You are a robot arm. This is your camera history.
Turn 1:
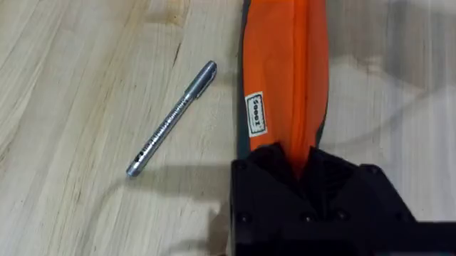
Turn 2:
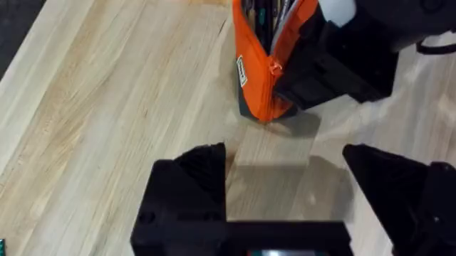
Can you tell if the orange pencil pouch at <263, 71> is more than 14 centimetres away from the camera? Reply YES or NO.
YES
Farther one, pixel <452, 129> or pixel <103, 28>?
pixel <103, 28>
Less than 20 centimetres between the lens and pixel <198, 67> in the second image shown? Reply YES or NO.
NO
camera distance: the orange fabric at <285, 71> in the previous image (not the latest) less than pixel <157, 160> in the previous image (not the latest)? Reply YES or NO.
YES
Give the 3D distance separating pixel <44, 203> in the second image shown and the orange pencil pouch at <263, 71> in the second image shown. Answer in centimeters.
35.5 centimetres
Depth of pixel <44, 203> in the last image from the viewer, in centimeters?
37.1 centimetres
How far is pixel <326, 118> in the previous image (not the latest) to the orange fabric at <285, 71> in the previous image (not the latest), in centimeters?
11.1 centimetres
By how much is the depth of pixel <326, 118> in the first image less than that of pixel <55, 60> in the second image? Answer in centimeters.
15.0 centimetres
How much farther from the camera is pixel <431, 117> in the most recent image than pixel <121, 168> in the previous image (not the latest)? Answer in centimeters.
8.3 centimetres
